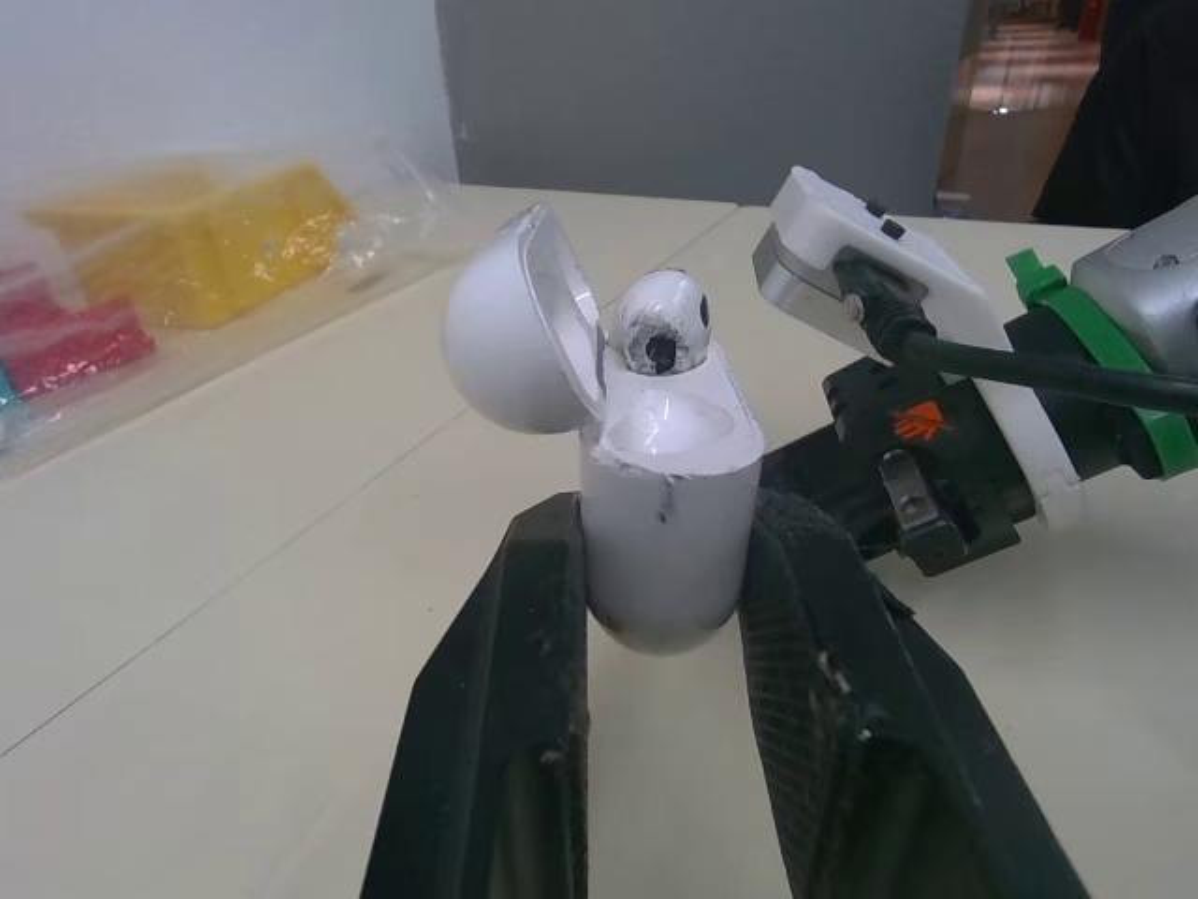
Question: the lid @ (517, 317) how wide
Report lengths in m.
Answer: roughly 0.018 m

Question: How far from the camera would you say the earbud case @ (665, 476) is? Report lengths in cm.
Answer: roughly 7.4 cm

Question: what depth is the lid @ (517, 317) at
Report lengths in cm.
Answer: roughly 7.2 cm

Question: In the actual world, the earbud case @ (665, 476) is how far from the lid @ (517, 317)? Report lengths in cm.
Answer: roughly 2.1 cm

